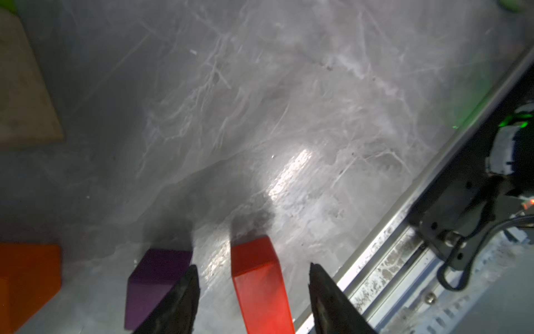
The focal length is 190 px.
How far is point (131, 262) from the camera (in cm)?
12.6
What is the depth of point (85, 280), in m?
0.122
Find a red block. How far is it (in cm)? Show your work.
Pixel: (256, 272)
Opposite edges: (237, 295), (284, 283)
Size in the image = sqrt((284 - 237)^2 + (295 - 283)^2) = 49 px
Real size ≈ 2.8 cm
Distance from the camera = focal length * real size / size in the image = 190 * 2.8 / 49 = 10.9 cm
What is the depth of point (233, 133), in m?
0.125
